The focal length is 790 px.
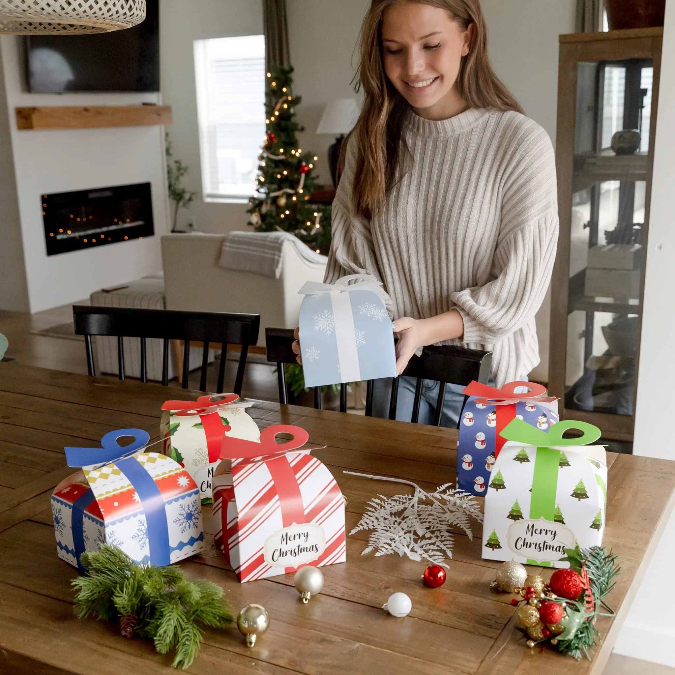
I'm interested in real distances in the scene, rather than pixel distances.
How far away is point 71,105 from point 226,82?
2046 mm

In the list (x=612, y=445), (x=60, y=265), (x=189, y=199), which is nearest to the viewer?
(x=612, y=445)

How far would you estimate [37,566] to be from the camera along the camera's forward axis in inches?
39.8

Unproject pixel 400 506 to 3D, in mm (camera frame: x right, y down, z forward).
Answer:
(90, 243, 1130)

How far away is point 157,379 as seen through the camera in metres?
4.51

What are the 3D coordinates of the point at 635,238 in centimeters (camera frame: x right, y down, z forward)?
(118, -39, 311)

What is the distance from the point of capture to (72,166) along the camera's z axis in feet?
21.6

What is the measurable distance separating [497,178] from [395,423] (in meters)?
0.53

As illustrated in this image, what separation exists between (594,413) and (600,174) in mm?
1005

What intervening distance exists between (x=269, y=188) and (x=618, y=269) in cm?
303

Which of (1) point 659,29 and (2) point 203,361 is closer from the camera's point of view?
(2) point 203,361

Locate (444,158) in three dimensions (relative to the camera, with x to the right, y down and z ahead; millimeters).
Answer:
(221, -371, 1627)

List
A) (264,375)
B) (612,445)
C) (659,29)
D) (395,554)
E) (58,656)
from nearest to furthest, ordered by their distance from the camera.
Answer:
(58,656) < (395,554) < (659,29) < (612,445) < (264,375)

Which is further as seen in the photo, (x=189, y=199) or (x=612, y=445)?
(x=189, y=199)

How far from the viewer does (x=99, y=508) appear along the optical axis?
2.96 ft

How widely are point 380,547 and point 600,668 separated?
308 millimetres

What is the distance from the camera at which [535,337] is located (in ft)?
5.60

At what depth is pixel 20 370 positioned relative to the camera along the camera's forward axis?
1.96 metres

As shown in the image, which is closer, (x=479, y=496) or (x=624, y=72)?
(x=479, y=496)

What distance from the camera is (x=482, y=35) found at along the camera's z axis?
61.4 inches

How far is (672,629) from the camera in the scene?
6.71 ft

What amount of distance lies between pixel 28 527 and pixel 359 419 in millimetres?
633

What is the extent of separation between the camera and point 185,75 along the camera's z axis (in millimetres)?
8188
